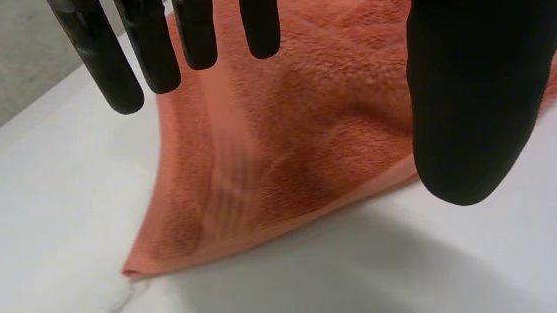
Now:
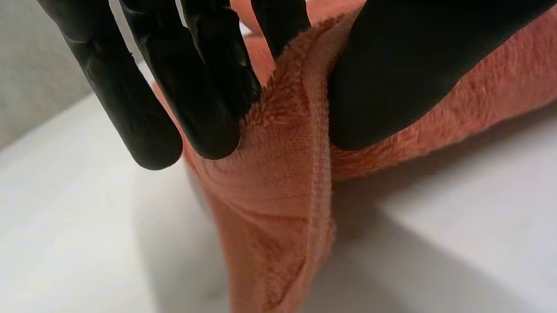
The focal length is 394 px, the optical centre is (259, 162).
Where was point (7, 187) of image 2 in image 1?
out of view
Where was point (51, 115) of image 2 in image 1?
out of view
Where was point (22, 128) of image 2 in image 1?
out of view
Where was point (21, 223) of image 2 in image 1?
out of view
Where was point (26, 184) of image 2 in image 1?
out of view
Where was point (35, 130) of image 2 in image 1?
out of view
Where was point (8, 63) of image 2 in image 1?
out of view
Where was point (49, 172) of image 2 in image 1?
out of view
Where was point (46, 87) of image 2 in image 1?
out of view
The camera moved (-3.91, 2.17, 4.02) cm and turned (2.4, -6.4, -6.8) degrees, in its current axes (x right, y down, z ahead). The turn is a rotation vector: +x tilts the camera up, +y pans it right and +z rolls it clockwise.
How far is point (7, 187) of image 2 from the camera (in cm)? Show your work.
In image 1: out of view, so can't triangulate
Estimated depth: about 42.9 cm
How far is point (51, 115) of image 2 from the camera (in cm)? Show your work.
In image 1: out of view, so can't triangulate
Estimated depth: about 63.3 cm
